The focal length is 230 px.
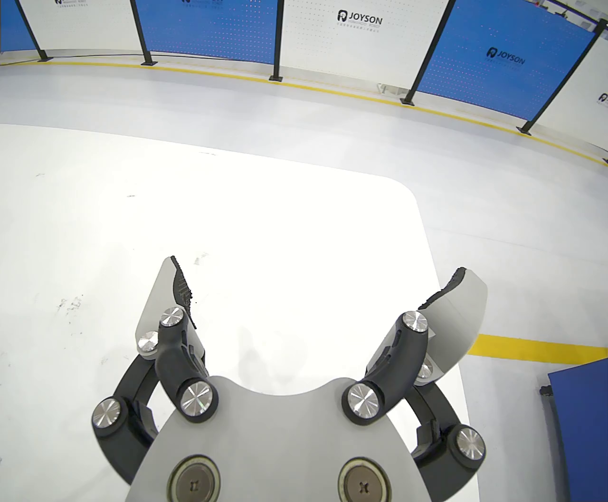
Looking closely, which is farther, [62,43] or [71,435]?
[62,43]

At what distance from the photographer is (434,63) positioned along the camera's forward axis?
6.784ft

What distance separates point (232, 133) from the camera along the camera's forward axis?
1.63 meters

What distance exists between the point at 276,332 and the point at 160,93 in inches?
98.10

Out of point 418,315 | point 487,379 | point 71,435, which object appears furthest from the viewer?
point 487,379

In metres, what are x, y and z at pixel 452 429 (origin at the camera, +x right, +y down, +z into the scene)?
(0.051, 0.056, 0.065)

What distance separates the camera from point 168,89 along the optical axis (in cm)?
197.5

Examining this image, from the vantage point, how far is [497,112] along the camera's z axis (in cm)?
228.7

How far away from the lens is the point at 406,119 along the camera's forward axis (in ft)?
6.91

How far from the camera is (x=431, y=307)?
3.08 inches

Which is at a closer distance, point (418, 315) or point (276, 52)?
point (418, 315)

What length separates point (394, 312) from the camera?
0.852 ft

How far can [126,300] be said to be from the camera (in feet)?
0.81

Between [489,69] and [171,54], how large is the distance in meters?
3.27

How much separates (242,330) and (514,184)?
248.8cm

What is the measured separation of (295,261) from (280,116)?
1909 millimetres

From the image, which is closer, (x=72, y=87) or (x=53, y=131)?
(x=53, y=131)

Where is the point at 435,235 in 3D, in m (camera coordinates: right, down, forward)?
(0.857, -0.079, 1.297)

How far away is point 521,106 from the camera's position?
2147mm

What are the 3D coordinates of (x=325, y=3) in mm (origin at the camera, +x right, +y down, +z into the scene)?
(320, -2153, 1808)

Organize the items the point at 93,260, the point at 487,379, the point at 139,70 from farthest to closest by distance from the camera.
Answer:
1. the point at 139,70
2. the point at 487,379
3. the point at 93,260

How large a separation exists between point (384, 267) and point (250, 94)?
2302 mm
